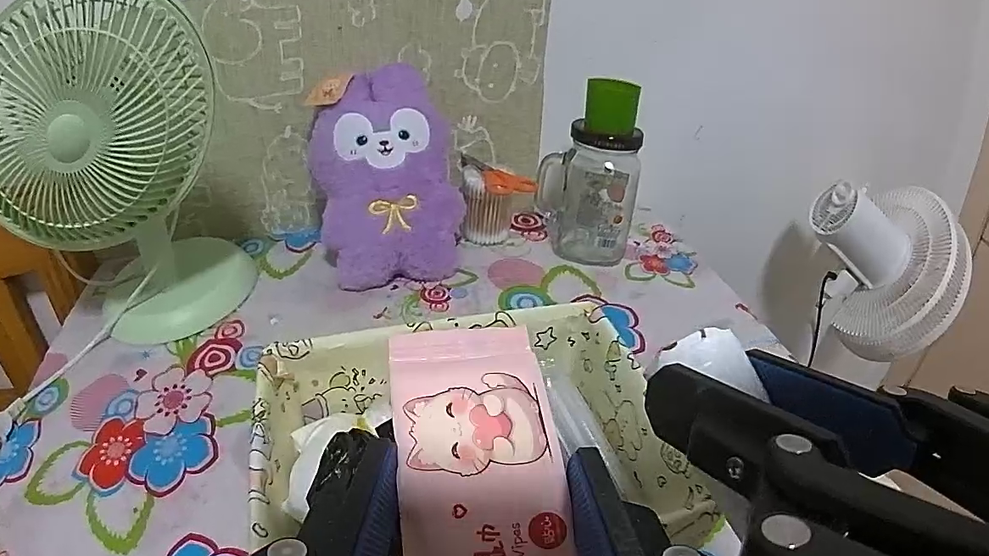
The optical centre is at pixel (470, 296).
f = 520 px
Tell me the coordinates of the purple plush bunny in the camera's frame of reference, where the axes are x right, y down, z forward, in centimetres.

(-9.3, -15.8, 45.1)

